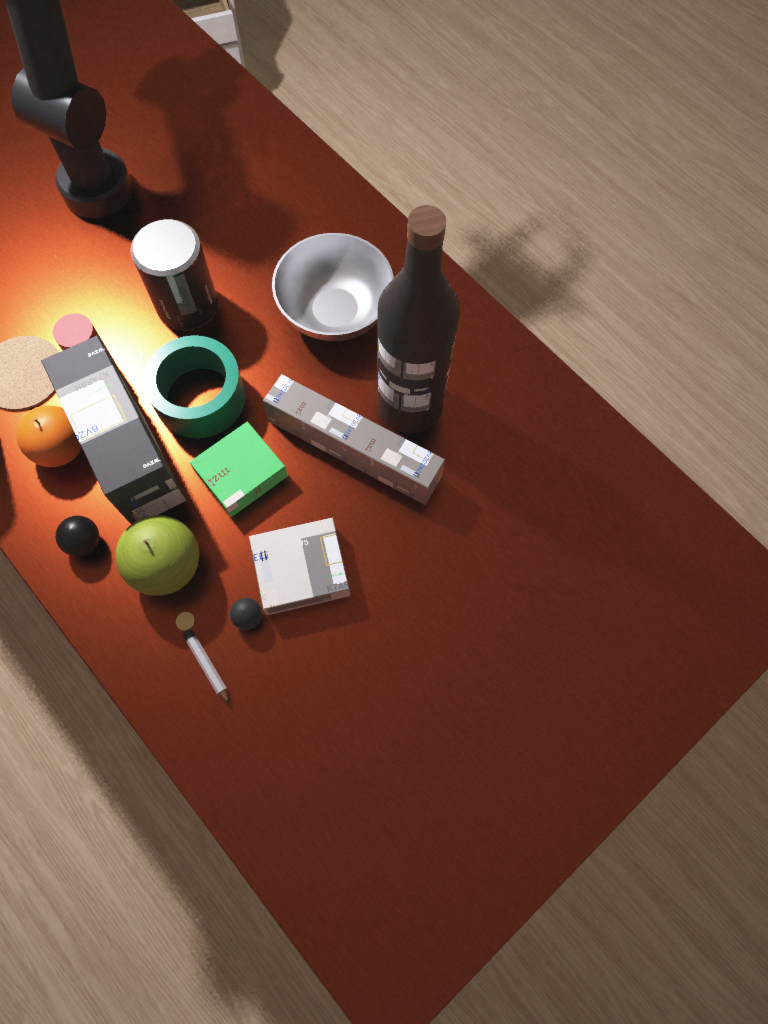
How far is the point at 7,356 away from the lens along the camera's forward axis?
88.8 cm

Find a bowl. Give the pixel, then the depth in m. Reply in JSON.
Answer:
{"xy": [331, 285], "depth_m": 0.926}

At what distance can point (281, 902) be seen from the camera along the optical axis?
2.302ft

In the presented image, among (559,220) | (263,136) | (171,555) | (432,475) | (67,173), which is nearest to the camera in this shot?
(171,555)

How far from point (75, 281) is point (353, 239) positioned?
13.53 inches

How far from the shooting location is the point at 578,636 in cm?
78.9

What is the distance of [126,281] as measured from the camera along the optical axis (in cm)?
93.0

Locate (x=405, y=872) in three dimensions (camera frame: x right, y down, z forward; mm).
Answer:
(20, 336, 711)

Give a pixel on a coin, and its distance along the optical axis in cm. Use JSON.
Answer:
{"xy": [185, 621], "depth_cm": 78.7}

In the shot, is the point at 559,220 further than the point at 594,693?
Yes

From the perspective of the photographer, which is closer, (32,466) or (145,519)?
(145,519)

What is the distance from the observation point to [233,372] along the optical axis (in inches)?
32.85

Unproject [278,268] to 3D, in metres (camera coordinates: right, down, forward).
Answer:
(-0.121, -0.280, 0.878)

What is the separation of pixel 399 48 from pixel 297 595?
194.5 cm

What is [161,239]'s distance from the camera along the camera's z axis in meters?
0.818

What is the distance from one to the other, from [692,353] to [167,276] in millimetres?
1395

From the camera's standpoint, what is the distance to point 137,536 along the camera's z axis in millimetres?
743

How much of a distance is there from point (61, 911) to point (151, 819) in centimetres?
21.5

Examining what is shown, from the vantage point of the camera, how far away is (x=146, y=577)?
0.739 metres
